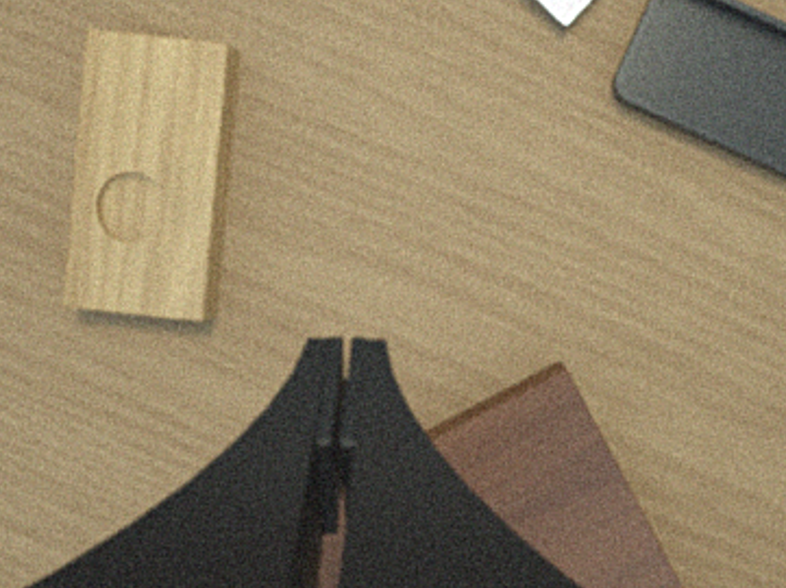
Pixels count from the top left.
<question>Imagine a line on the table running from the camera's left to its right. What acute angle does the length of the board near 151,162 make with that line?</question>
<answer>Roughly 84°</answer>
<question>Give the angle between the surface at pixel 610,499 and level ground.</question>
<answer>Roughly 0°</answer>
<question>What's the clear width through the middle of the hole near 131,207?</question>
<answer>Roughly 0.9 inches</answer>
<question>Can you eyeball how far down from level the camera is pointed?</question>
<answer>Roughly 85°</answer>
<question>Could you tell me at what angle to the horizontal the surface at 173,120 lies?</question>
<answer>Roughly 0°</answer>
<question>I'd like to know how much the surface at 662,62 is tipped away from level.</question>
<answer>Roughly 0°</answer>
